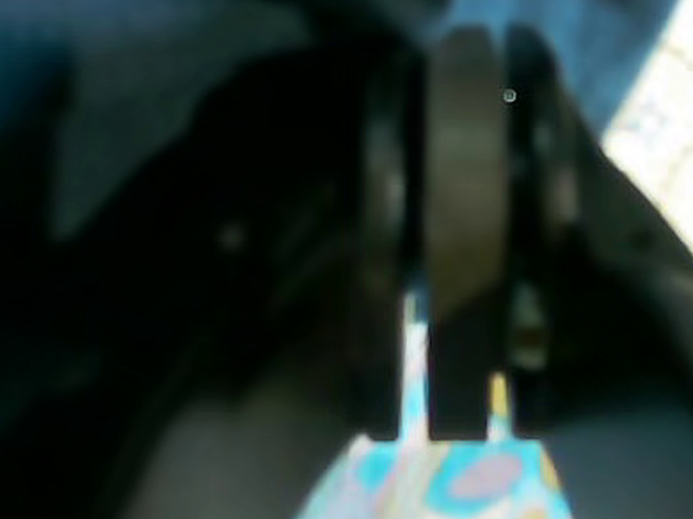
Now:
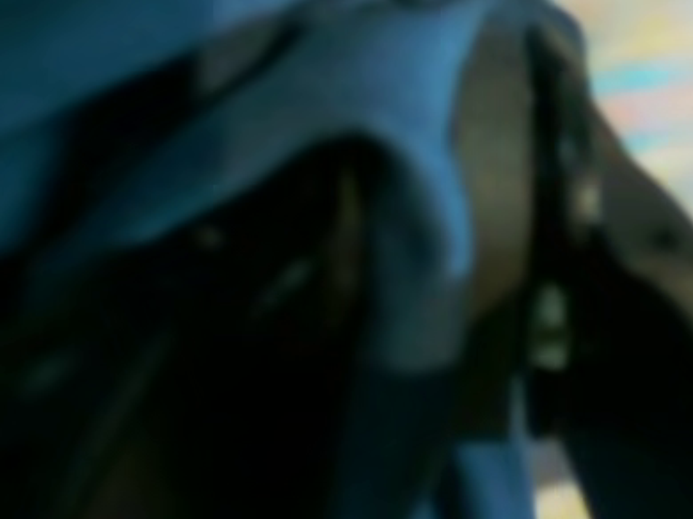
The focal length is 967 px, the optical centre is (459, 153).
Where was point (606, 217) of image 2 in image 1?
on the gripper
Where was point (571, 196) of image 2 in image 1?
on the gripper
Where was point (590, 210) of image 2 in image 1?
on the gripper
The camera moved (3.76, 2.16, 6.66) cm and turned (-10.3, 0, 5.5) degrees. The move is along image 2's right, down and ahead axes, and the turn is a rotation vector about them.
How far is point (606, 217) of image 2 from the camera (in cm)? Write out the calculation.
In image 1: it moves with the camera, so can't triangulate
Depth by eye ≈ 8.6 cm
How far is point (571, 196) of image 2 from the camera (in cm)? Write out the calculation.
In image 1: it moves with the camera, so can't triangulate
Depth by eye ≈ 9.0 cm
